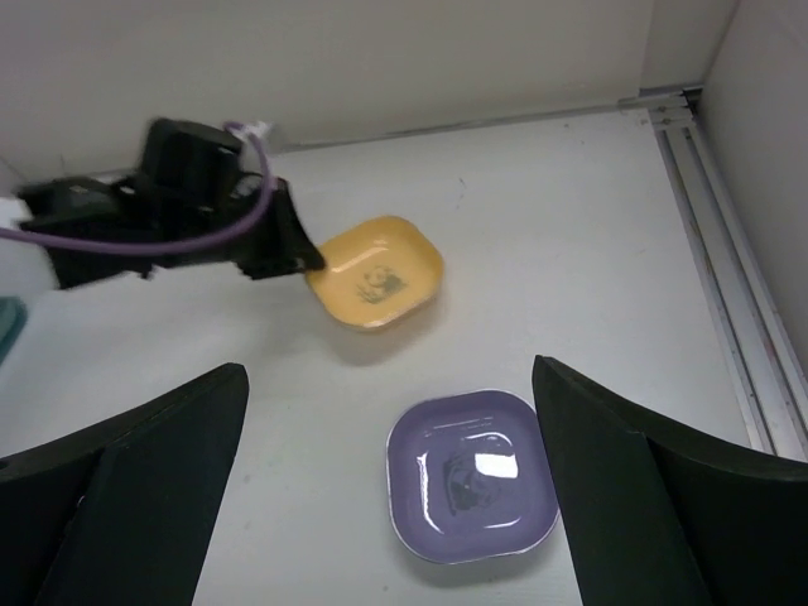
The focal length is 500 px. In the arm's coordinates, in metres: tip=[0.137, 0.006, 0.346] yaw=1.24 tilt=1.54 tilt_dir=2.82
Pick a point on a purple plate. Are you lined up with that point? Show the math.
Purple plate: pixel (470, 485)
Where the gripper would land if it went straight down: (491, 575)
Offset right in the picture ≈ -0.011 m
Offset up in the picture ≈ 0.072 m
Picture right, in the arm's axes = (cos(yaw), sin(yaw)) = (cos(1.24), sin(1.24)) = (0.325, 0.946)
Picture up, in the arm's axes = (-sin(yaw), cos(yaw)) = (-0.946, 0.325)
Move = offset right · picture right + offset up · picture up = -0.011 · (0.325, 0.946) + 0.072 · (-0.946, 0.325) = (-0.072, 0.013) m
Target = tip + move = (0.137, 0.006) + (-0.072, 0.013) = (0.065, 0.019) m
Distance to move = √((-0.072)² + 0.013²) = 0.073 m
Lined up (within 0.02 m)? 0.073 ≥ 0.02, so no
